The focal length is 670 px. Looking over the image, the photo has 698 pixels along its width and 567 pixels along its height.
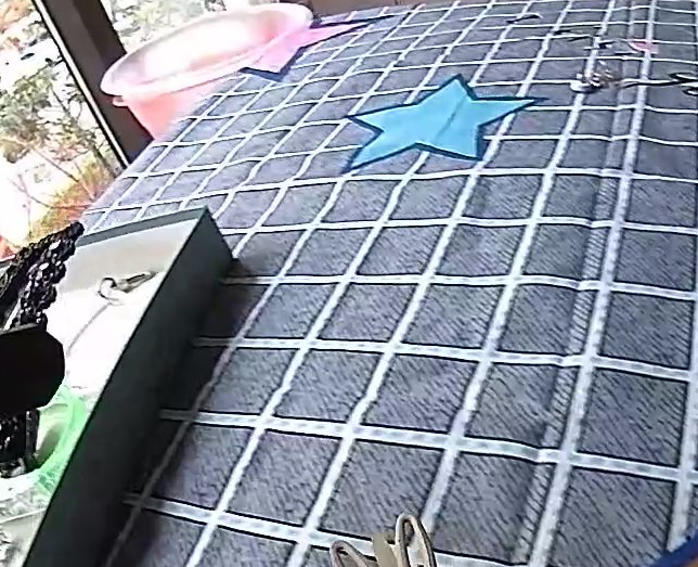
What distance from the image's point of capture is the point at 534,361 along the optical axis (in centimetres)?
23.6

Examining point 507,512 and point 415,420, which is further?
point 415,420

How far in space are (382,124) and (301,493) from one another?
280mm

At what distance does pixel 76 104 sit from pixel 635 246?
1.264m

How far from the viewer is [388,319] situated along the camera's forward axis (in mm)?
279

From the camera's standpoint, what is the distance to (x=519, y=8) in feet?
1.896

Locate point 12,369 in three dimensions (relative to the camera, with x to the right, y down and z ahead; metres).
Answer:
(-0.079, 0.016, 0.142)

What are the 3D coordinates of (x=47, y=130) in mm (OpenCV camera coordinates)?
(-586, -328, 1200)

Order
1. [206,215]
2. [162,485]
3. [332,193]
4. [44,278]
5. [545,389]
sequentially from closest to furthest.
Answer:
[44,278] < [545,389] < [162,485] < [206,215] < [332,193]

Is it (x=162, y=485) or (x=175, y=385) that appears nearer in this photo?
(x=162, y=485)

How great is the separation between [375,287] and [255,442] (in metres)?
0.091

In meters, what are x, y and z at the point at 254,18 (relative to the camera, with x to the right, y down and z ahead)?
(-0.199, -0.552, 1.292)

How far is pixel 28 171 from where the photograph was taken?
115.9 centimetres

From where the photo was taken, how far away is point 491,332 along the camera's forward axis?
0.830ft

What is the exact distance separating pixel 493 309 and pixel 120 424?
15.7 cm

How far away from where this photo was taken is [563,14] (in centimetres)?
53.3

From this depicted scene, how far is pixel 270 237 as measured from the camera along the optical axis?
14.20 inches

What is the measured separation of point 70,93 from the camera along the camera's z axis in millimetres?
1255

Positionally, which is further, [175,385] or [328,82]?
[328,82]

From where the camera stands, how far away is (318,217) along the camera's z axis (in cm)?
36.3

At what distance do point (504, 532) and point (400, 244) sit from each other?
0.162m

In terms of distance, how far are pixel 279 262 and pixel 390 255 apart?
0.198 ft

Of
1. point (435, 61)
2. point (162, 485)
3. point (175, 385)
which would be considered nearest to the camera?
point (162, 485)
